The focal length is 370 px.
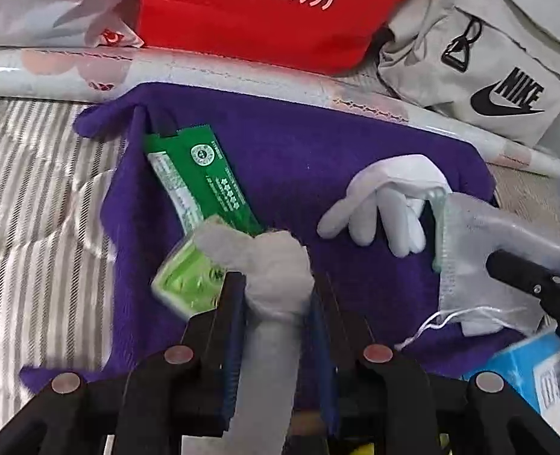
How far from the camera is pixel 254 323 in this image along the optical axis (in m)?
0.111

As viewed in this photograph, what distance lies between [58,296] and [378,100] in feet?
0.981

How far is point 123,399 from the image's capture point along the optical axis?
0.065 m

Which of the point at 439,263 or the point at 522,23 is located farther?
the point at 522,23

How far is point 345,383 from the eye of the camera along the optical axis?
7.6cm

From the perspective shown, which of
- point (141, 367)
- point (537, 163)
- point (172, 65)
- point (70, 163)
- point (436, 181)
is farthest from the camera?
point (537, 163)

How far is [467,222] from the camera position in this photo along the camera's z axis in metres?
0.217

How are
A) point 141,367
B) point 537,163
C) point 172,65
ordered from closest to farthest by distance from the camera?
1. point 141,367
2. point 172,65
3. point 537,163

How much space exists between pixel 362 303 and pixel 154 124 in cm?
18.5

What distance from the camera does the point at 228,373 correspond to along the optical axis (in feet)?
0.265

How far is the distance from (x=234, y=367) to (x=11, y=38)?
0.867 feet

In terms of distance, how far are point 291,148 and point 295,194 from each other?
0.038 metres

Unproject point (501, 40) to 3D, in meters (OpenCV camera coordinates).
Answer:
(0.247, -0.200, 0.317)

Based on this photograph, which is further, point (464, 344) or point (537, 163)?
point (537, 163)

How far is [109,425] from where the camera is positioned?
0.223ft

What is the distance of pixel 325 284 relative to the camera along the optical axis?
114 millimetres

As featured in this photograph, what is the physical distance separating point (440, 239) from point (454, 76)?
19.8cm

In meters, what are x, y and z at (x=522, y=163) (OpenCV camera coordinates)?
(0.330, -0.079, 0.421)

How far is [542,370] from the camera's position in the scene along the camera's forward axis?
211 millimetres

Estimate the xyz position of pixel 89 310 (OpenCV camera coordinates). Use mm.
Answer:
(-107, 49, 188)

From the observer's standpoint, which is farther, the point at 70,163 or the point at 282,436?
the point at 70,163

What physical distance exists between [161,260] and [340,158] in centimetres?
17.0

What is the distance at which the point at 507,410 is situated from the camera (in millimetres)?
58
